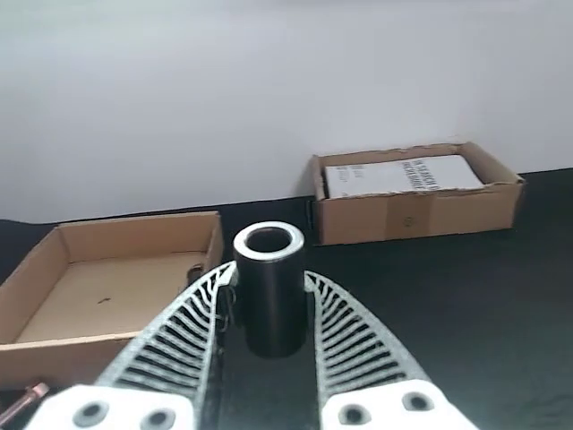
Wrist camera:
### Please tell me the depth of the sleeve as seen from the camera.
About 11.5 cm

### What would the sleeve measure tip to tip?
About 4.2 cm

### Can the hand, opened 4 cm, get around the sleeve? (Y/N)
Y

